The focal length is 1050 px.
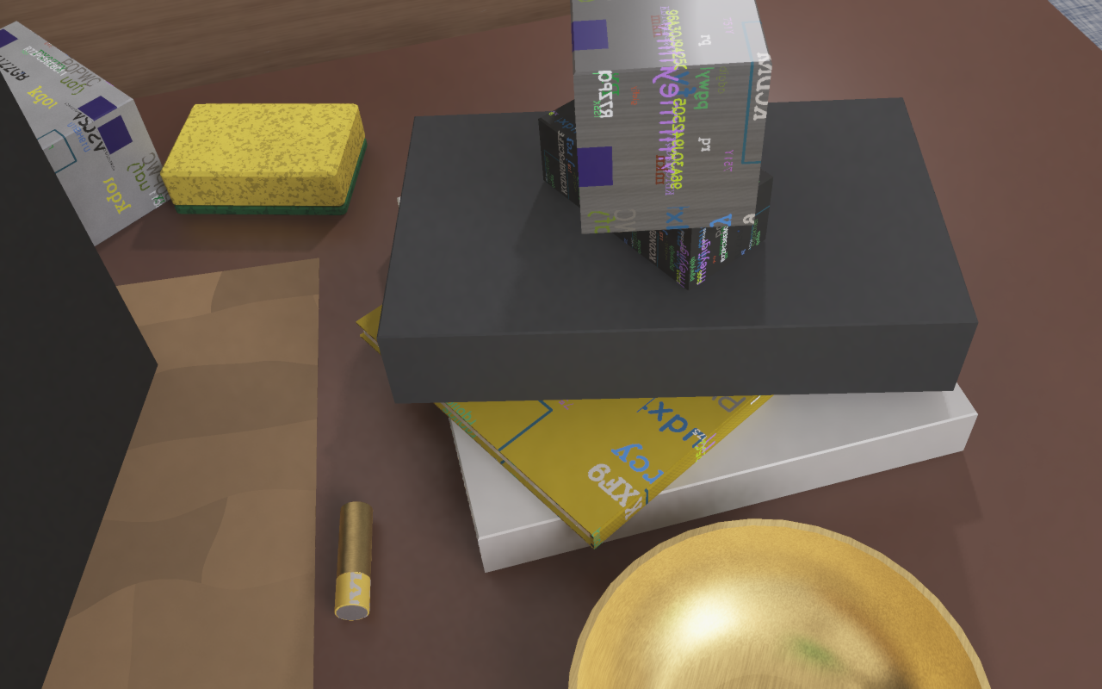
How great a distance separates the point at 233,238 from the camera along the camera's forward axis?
1.963 feet

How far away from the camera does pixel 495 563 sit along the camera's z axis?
1.456 ft

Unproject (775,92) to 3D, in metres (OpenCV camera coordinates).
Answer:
(0.141, -0.158, 0.657)

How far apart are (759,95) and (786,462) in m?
0.162

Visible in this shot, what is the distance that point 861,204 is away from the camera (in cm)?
46.2

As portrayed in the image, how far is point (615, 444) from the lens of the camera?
440mm

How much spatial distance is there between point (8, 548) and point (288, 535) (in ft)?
0.367

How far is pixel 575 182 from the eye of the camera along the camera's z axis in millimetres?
461

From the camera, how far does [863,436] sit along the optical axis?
448mm

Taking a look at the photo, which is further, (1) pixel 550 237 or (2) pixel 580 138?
(1) pixel 550 237

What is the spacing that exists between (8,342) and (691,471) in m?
0.278

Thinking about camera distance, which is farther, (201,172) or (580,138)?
(201,172)

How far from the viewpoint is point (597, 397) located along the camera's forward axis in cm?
45.5

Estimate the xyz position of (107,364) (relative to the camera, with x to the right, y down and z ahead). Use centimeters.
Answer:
(-20.6, 0.9, 48.5)

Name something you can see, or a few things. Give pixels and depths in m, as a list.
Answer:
- box (668, 112): 0.363 m
- battery (354, 561): 0.440 m

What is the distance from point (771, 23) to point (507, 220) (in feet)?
1.095

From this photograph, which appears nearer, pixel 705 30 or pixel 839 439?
pixel 705 30

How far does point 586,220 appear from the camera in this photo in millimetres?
401
